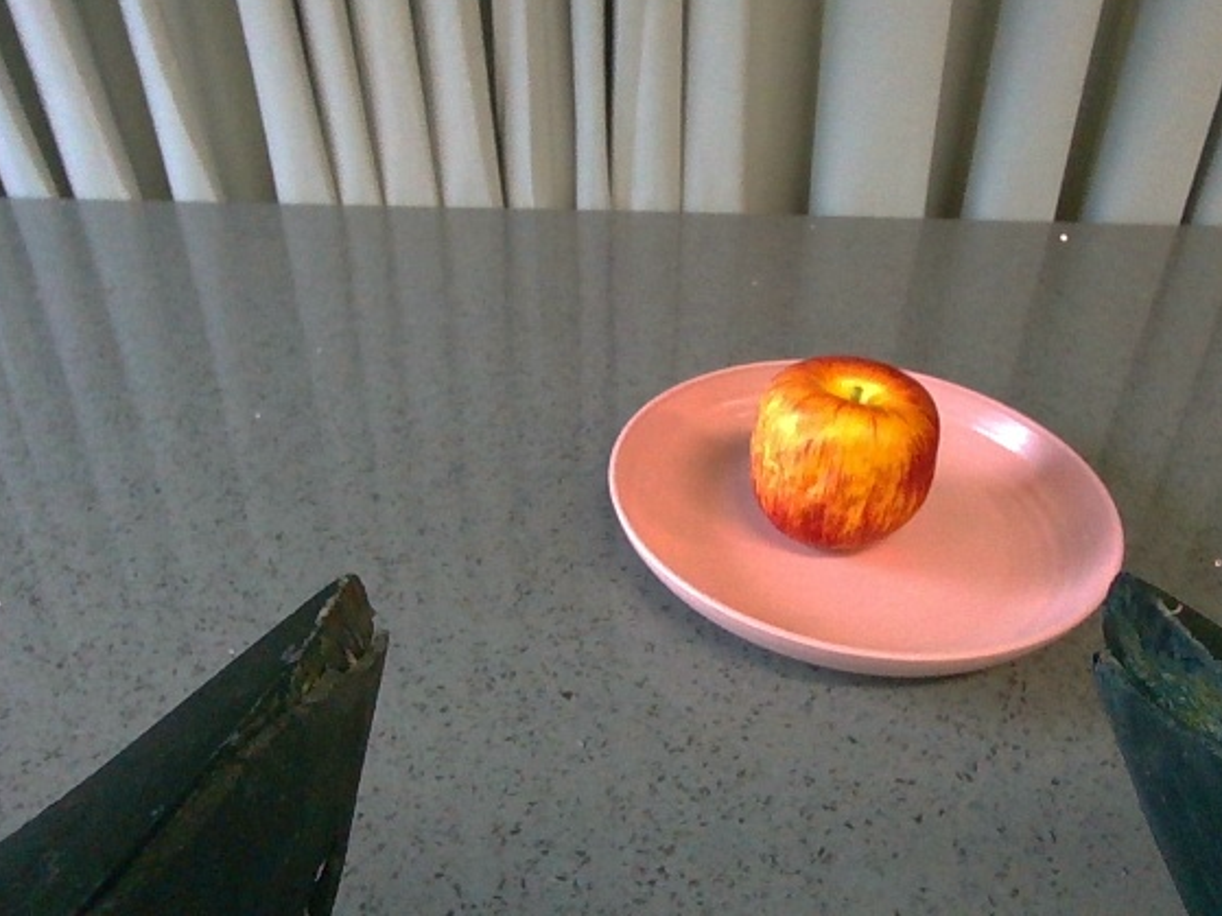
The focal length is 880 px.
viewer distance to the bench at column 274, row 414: 43.6 cm.
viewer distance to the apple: 30.4 cm.
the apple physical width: 6.7 cm.
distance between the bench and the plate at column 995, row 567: 34.1 cm.
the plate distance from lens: 33.0 cm.
